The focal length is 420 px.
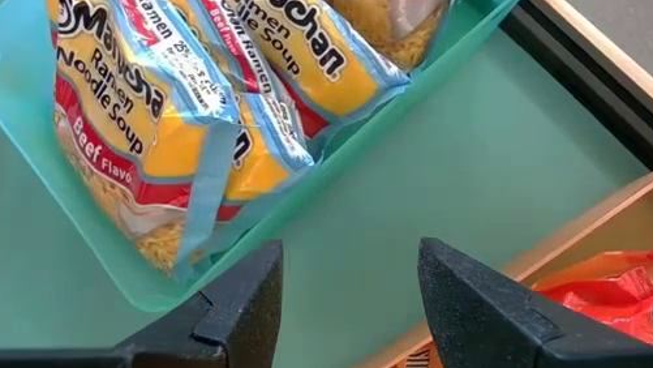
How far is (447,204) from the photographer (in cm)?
24.6

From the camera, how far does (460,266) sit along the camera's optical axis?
9.0cm

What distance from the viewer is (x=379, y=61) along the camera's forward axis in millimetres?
193

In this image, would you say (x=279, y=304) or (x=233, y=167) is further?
(x=233, y=167)

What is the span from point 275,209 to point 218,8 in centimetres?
9.7

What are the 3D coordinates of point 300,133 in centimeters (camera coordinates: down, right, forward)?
(-2.3, -1.2, 19.8)

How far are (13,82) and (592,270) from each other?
30.5cm

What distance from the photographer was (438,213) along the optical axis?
0.245m

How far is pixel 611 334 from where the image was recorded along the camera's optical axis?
0.063 m

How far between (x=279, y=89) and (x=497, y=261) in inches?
5.86

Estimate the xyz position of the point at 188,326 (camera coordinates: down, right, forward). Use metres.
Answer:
(0.022, -0.021, 0.065)

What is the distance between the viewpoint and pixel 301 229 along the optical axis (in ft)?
0.825

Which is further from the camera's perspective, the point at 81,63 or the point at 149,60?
the point at 81,63

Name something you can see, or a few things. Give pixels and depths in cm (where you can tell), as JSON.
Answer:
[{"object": "tan tray", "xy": [636, 205]}, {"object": "teal tray", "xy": [77, 218], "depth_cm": 19.8}]

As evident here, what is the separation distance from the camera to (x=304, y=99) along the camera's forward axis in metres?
0.216

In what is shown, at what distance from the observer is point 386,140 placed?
0.838 feet

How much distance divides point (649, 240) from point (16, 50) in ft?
1.167

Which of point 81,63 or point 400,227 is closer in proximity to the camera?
point 81,63
